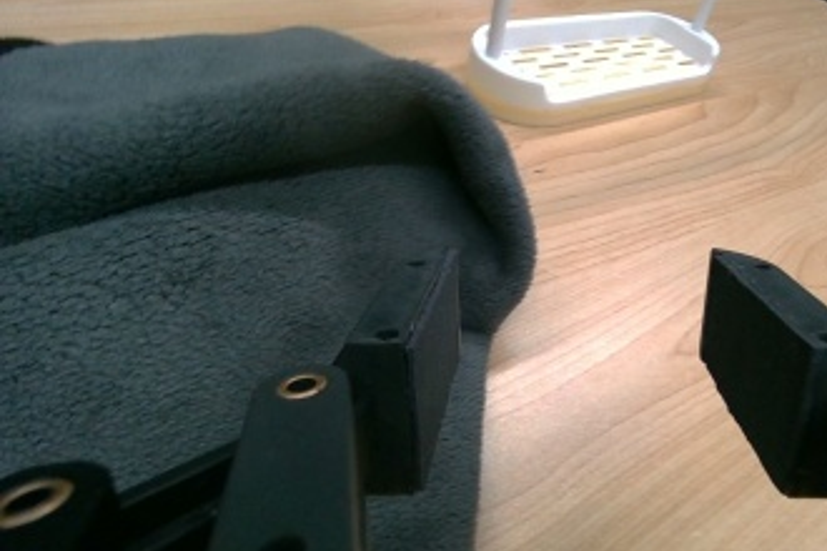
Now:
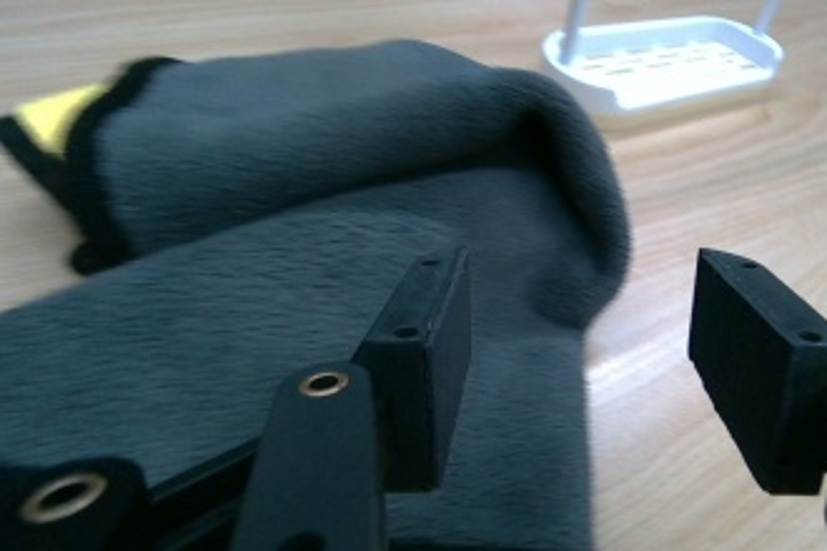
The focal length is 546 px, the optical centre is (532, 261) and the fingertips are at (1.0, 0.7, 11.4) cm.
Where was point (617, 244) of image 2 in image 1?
[519, 245]
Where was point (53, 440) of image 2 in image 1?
out of view
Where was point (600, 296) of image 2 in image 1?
[504, 300]
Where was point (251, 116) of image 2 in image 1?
[100, 105]
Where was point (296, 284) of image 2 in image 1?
[135, 292]
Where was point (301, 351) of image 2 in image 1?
[137, 366]
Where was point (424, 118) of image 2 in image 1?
[294, 111]
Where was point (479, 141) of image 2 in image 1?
[360, 136]
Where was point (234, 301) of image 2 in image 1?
[55, 312]
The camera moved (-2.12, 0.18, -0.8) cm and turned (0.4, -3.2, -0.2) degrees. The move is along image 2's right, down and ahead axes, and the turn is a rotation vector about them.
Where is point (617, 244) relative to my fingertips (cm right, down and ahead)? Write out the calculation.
Match in image 1: (519, 245)
Lens distortion: small
Corrected for the turn = (519, 245) rotated by (-0.4, 3.2, 0.2) degrees = (550, 249)
Shift in x = 550 - 617 = -67 px
Pixels from centre = 550 - 532 = 18 px
Depth = (focal length * move right - pixels from centre * move ahead) / shift = (546 * (-2.12) - 18 * (-0.8)) / (-67) = (-1157.52 - (-14.4)) / (-67) = -1143.12 / (-67) = 17.1 cm
Right of the camera = (x - centre x) * depth / focal length = (617 - 532) * 17.1 / 546 = 2.7 cm
Down from the camera = (y - centre y) * depth / focal length = (244 - 261) * 17.1 / 546 = -0.5 cm
From the fingertips = (right, down, depth) - fingertips = (2.7, -0.5, 17.1) - (1.0, 0.7, 11.4) = (1.7, -1.2, 5.7) cm
Between the fingers? no
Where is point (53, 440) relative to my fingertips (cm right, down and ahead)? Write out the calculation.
Match in image 1: out of view, so can't triangulate
Estimated depth ~ 10.1 cm
Right of the camera = (x - centre x) * depth / focal length = (53 - 532) * 10.1 / 546 = -8.9 cm
Down from the camera = (y - centre y) * depth / focal length = (440 - 261) * 10.1 / 546 = 3.3 cm
From the fingertips = (right, down, depth) - fingertips = (-8.9, 3.3, 10.1) - (1.0, 0.7, 11.4) = (-9.9, 2.6, -1.3) cm
Between the fingers? no
